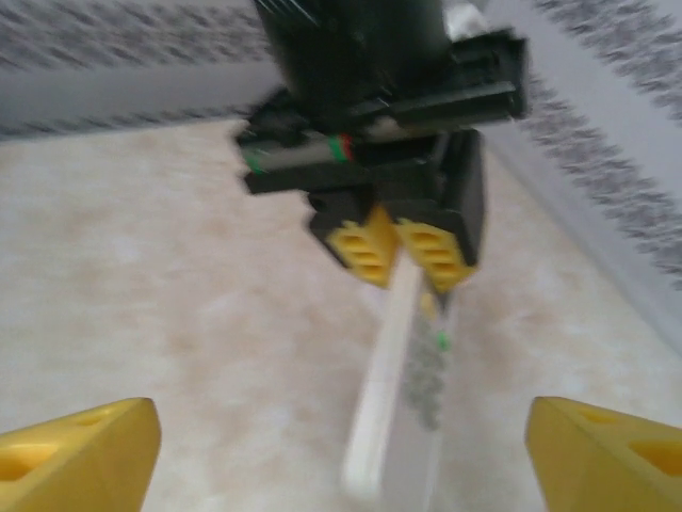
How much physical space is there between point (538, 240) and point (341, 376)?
345mm

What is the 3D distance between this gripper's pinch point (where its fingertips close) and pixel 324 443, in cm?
26.4

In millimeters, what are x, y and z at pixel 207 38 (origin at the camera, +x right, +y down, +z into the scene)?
(-162, -268, 503)

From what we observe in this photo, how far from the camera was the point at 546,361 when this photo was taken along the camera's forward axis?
17.32 inches

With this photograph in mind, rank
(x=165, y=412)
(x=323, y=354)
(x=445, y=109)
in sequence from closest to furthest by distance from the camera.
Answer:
(x=445, y=109) < (x=165, y=412) < (x=323, y=354)

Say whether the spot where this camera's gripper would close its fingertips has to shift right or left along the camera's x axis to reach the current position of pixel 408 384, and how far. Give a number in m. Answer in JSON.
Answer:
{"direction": "right", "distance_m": 0.023}

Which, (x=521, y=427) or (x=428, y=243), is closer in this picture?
(x=428, y=243)

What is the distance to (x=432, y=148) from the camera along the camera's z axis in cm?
12.9

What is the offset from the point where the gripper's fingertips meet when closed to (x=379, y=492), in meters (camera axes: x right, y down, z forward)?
(0.011, 0.032, 0.028)

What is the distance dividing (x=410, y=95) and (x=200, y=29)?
0.469 m

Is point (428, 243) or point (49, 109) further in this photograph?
point (49, 109)

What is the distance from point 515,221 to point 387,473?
0.503m

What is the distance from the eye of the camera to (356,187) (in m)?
0.146

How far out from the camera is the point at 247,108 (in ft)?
1.991

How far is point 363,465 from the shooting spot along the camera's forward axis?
0.404 feet

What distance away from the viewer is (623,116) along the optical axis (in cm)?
52.0

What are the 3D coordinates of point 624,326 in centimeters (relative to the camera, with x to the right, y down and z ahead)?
(34.3, 8.0, 50.2)

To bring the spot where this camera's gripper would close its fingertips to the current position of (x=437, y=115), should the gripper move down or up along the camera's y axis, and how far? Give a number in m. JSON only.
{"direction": "up", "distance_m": 0.075}

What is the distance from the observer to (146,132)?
0.476 metres

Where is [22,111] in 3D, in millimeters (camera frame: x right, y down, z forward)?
(-357, -167, 465)

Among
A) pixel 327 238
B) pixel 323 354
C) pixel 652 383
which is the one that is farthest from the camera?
pixel 652 383

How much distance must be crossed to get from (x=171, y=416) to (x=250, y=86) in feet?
1.478

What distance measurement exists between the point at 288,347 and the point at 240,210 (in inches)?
6.39

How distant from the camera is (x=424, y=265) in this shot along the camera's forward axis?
170 mm

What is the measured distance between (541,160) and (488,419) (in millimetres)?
415

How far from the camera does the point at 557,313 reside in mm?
486
